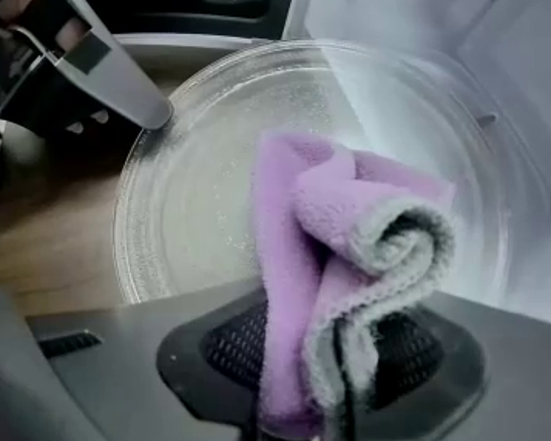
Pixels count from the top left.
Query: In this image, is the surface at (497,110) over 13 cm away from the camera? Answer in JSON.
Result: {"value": true}
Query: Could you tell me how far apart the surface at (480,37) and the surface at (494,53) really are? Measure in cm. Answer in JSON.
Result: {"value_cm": 3.3}
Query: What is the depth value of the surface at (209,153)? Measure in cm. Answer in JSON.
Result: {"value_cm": 16.2}
